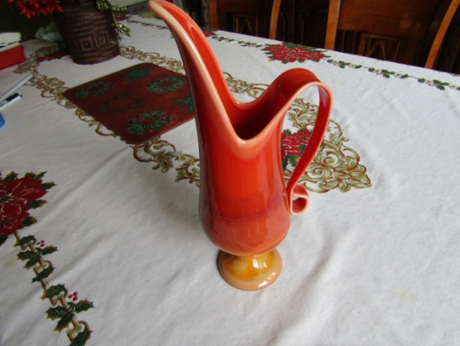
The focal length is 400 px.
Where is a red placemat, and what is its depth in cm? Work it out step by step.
Pixel: (136, 101)
Endpoints: (64, 95), (191, 103)
Span in the image = sqrt((191 - 64)^2 + (103 - 95)^2) = 127 px
True span: about 32.7 cm
Distance from the camera = focal length * true span / span in the image = 400 * 32.7 / 127 = 103.0 cm
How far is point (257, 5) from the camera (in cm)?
142.7
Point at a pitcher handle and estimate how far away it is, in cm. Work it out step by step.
Pixel: (309, 152)
Endpoints: (291, 213), (328, 89)
Span in the image = sqrt((328 - 291)^2 + (213 - 89)^2) = 129 px
True span: about 17.0 cm
Distance from the camera = focal length * true span / span in the image = 400 * 17.0 / 129 = 52.7 cm
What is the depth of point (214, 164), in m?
0.496
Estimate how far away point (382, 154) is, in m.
0.740
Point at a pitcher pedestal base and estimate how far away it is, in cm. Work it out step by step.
Pixel: (250, 270)
Endpoints: (219, 271), (280, 269)
Span in the image = sqrt((280 - 219)^2 + (271 - 269)^2) = 61 px
True span: about 8.8 cm
Distance from the camera = focal length * true span / span in the image = 400 * 8.8 / 61 = 57.7 cm
